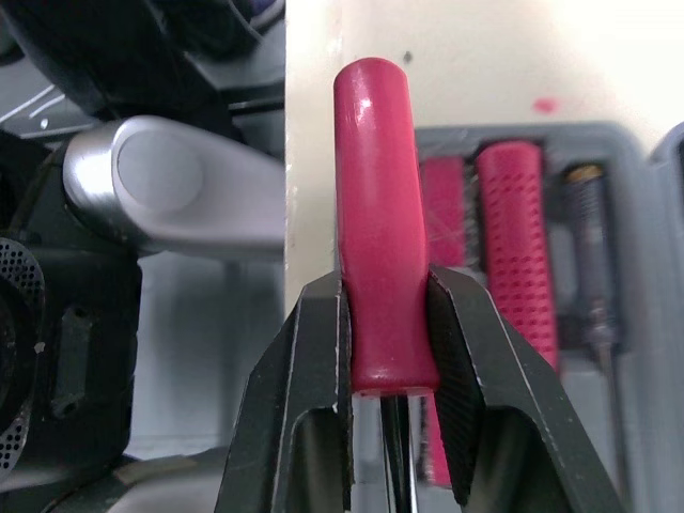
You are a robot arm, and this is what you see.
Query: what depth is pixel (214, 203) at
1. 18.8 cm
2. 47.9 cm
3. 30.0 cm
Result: 3
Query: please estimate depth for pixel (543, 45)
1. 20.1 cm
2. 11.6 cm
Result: 1
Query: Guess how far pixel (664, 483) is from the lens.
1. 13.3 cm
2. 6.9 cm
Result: 1
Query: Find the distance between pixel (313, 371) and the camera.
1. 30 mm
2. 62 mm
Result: 2
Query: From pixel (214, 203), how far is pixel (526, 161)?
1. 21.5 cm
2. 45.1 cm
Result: 1
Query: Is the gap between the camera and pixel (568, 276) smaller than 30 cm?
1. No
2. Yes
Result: 2
